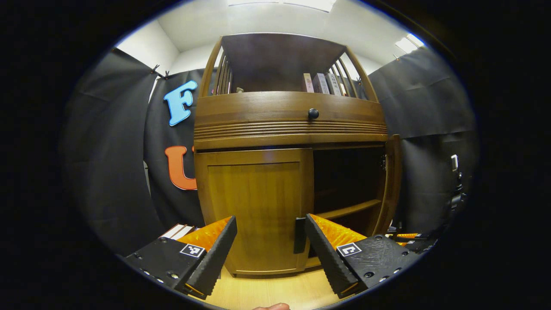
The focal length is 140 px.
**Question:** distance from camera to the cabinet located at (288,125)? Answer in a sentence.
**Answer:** The camera sees the cabinet located at (288,125) at a depth of 284 mm.

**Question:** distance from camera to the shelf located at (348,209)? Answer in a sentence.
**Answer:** The camera sees the shelf located at (348,209) at a depth of 333 mm.

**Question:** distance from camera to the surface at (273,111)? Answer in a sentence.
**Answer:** The camera sees the surface at (273,111) at a depth of 281 mm.

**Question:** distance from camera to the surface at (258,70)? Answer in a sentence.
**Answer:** The camera sees the surface at (258,70) at a depth of 592 mm.

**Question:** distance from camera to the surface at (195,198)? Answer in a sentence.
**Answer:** The camera sees the surface at (195,198) at a depth of 622 mm.

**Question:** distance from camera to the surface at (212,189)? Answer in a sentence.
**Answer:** The camera sees the surface at (212,189) at a depth of 263 mm.

